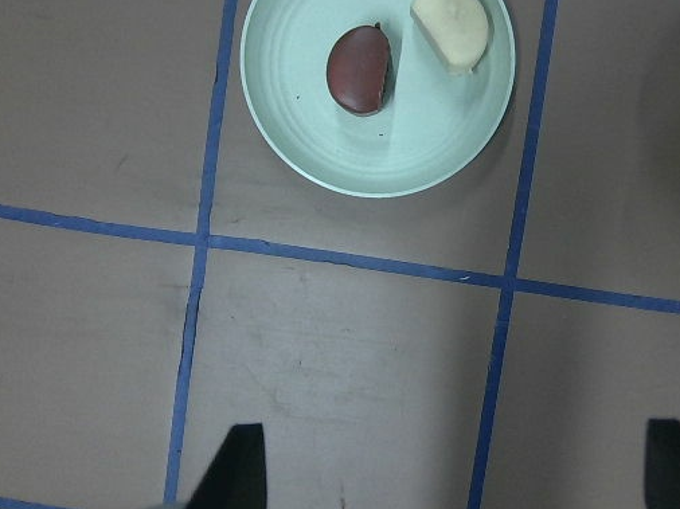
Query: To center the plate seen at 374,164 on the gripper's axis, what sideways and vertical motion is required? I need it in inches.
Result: 1.4 inches to the left, then 2.4 inches up
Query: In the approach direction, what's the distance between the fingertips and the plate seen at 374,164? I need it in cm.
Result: 32.1 centimeters
